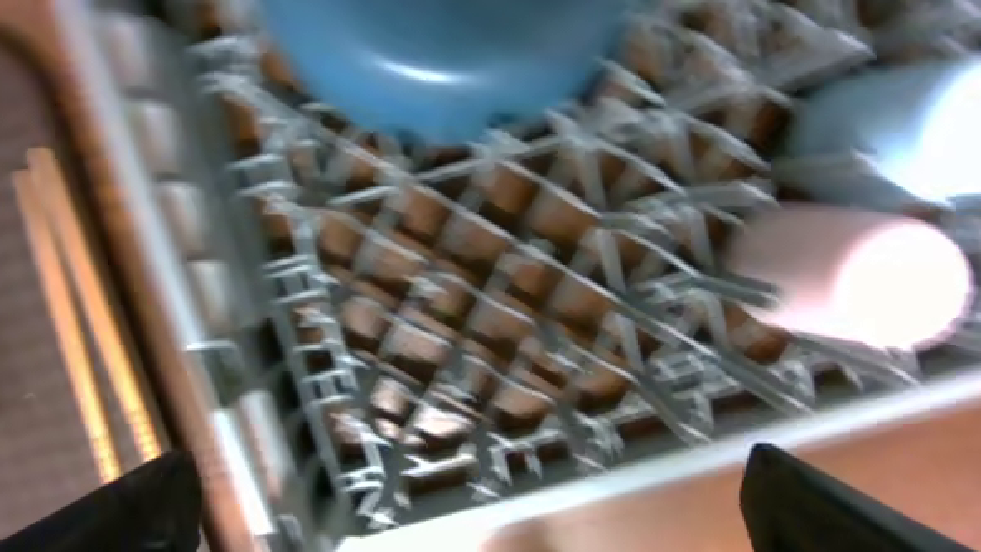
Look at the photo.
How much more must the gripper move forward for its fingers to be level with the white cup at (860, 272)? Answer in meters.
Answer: 0.148 m
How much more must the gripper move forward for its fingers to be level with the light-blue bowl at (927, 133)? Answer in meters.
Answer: 0.167 m
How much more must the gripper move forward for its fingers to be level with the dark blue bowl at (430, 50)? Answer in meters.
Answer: 0.180 m
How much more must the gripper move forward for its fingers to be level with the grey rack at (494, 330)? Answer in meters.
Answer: 0.231 m
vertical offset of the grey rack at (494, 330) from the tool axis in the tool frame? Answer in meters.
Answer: down: 0.091 m
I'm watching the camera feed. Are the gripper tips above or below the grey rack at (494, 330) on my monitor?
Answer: below
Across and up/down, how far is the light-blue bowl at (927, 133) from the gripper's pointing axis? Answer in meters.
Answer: right: 0.194 m, up: 0.040 m
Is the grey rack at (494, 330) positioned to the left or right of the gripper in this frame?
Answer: right
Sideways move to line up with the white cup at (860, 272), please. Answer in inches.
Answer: right: 6.7 in
